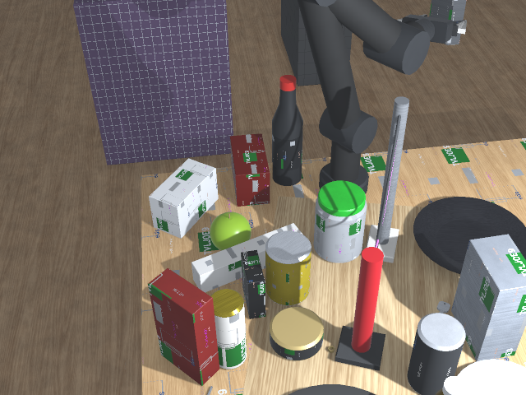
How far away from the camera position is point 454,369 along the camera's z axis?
96.6 cm

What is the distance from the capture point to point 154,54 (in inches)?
93.02

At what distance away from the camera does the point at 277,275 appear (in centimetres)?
109.2

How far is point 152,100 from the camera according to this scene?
2.483m

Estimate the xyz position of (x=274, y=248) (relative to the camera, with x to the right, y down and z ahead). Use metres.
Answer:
(0.019, 0.081, 1.088)

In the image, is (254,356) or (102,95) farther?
(102,95)

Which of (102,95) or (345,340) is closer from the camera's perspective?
(345,340)

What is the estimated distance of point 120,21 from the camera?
7.437ft

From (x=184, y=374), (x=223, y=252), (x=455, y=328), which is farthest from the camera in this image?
(x=223, y=252)

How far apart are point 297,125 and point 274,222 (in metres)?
0.188

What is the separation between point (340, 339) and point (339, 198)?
0.235 metres

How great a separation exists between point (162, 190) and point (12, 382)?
3.286 ft

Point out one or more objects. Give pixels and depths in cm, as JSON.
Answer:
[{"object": "box", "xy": [491, 297], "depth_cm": 96.8}]

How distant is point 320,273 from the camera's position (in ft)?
3.914

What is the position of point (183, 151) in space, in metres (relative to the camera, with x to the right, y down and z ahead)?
(-0.309, -0.181, 2.650)

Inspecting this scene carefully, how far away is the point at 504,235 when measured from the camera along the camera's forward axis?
102.1 centimetres

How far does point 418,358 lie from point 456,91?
2246 mm

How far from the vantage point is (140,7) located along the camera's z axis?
2.244 meters
